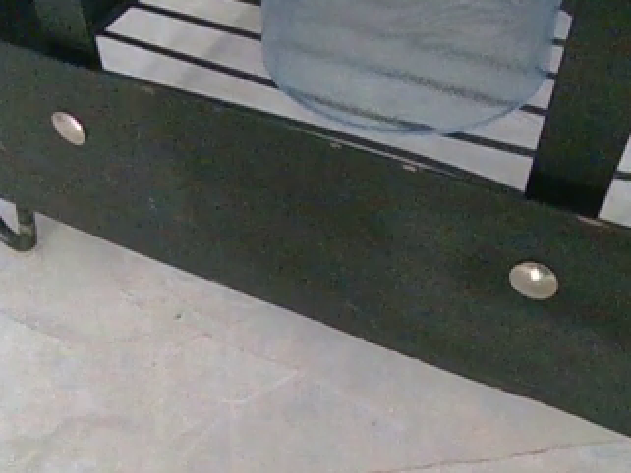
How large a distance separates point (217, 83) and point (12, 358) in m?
0.12

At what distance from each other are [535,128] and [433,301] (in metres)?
0.10

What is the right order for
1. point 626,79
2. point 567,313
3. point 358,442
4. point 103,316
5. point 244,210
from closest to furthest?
1. point 626,79
2. point 567,313
3. point 244,210
4. point 358,442
5. point 103,316

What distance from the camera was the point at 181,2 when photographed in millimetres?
292

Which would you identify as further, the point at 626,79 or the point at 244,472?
the point at 244,472

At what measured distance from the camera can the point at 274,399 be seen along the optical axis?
177mm

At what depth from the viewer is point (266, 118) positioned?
0.13m

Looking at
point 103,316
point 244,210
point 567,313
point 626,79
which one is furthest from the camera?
point 103,316

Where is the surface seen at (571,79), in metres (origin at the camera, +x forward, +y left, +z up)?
(0.108, -0.036, 0.022)

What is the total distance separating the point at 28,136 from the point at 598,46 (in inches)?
4.56

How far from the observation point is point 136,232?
0.17m

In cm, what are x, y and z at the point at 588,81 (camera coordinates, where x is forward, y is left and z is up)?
(10.7, -3.8, 2.1)

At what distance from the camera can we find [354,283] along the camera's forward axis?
149 mm

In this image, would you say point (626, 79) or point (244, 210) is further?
point (244, 210)

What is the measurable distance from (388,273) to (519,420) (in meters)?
0.06

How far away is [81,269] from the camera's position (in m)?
0.20

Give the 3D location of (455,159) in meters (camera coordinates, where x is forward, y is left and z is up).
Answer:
(0.218, -0.039, 0.022)

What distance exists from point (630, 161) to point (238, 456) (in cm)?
14.4

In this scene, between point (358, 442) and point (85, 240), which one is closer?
point (358, 442)

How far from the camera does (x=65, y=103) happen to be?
0.490 ft

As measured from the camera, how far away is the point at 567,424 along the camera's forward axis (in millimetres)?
171

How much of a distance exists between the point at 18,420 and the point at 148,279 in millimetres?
48

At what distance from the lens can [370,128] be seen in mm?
217
